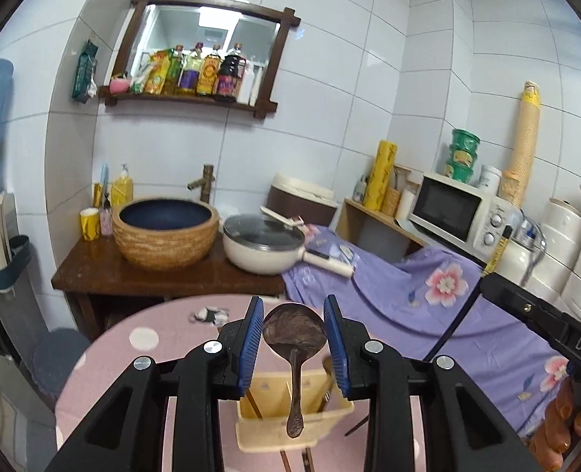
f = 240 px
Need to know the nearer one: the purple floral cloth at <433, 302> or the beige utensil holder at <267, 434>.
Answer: beige utensil holder
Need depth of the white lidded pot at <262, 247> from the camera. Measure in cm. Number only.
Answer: 71.2
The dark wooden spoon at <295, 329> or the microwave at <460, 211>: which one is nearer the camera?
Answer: dark wooden spoon
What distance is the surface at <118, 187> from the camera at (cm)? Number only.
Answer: 77.0
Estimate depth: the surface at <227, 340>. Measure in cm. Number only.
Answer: 8.7
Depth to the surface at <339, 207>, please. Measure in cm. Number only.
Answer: 132.0
